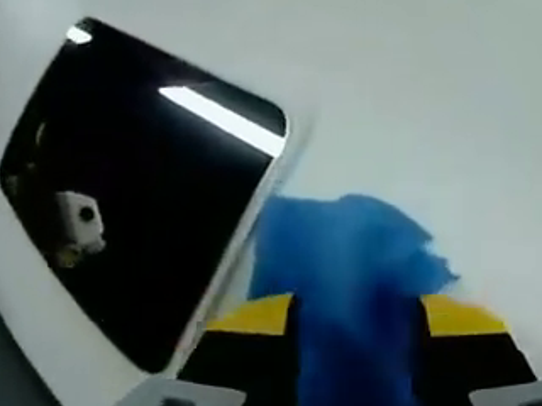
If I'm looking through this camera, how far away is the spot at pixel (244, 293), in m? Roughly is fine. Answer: 0.16 meters
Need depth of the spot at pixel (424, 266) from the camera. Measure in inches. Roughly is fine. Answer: 5 inches
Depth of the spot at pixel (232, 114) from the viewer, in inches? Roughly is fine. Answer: 7 inches
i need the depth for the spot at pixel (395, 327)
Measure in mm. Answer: 132 millimeters
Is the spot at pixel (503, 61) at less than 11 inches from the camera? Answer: Yes
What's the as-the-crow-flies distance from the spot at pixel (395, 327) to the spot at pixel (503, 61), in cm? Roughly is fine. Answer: 14 centimeters
